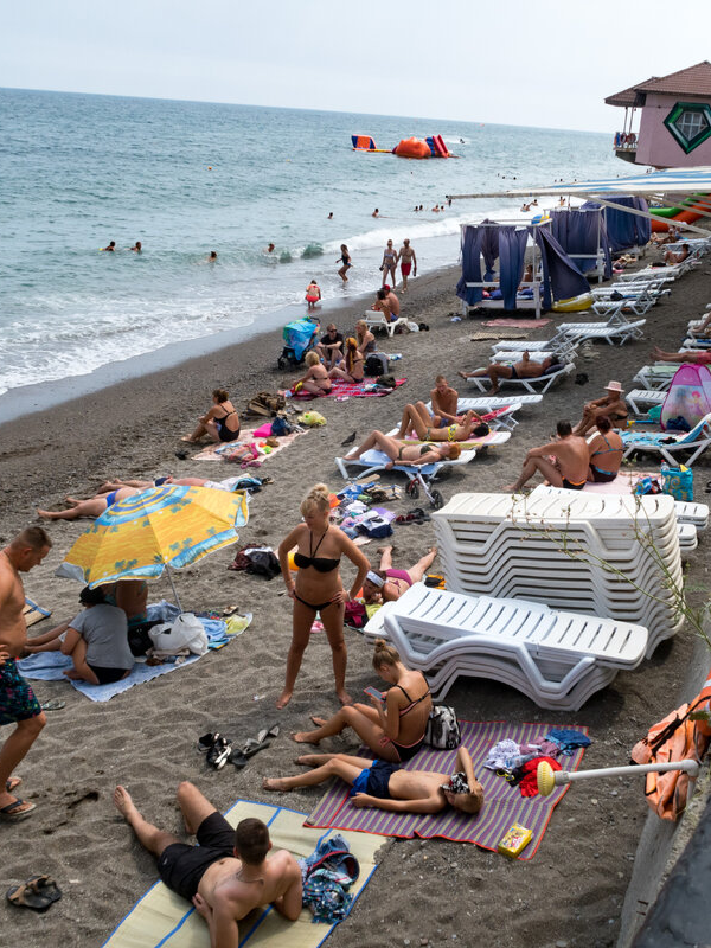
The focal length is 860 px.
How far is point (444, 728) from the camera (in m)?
4.87
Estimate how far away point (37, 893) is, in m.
4.11
